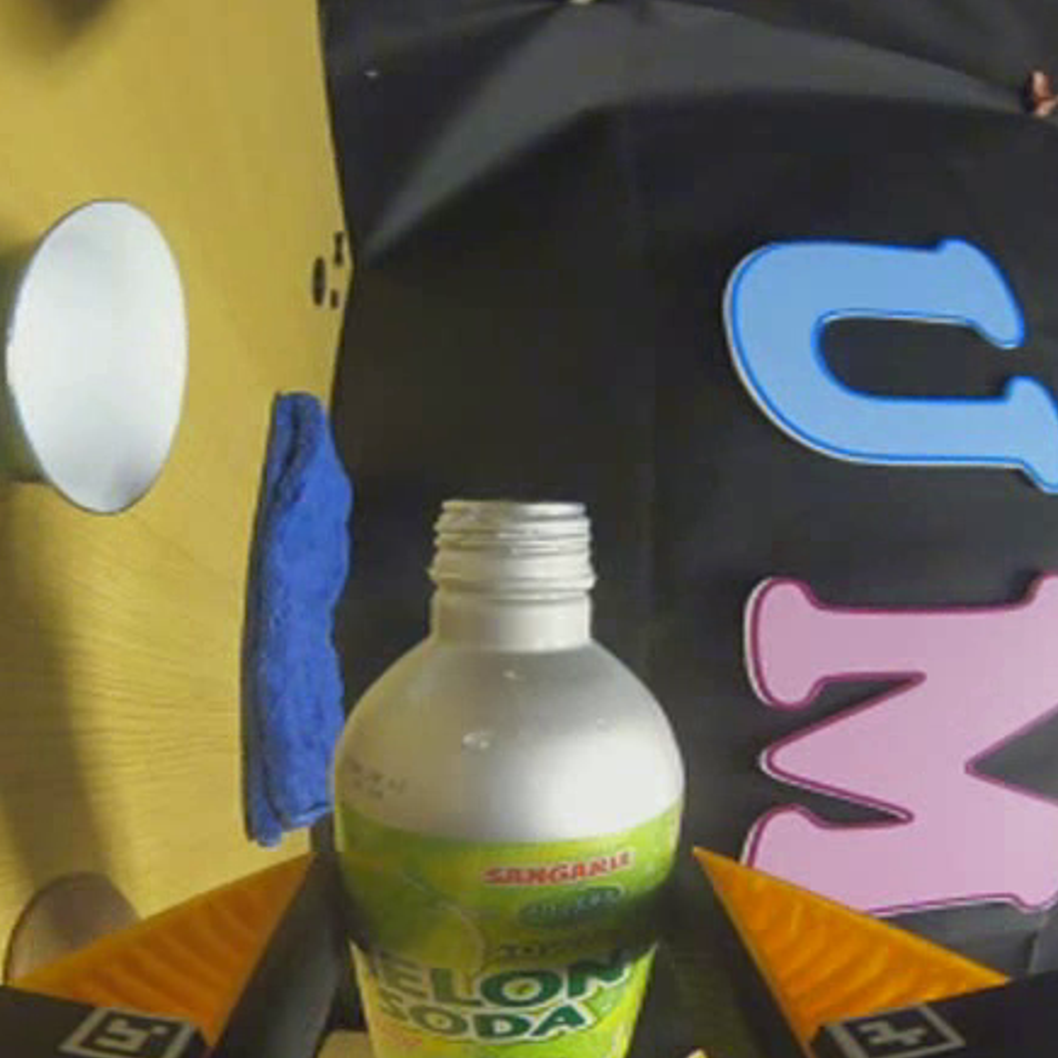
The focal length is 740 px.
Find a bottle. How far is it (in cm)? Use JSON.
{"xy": [505, 787], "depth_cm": 11.0}
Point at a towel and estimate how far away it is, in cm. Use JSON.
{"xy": [299, 527], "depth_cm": 45.0}
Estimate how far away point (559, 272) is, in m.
0.637
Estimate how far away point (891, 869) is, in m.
0.502
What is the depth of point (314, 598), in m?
0.502
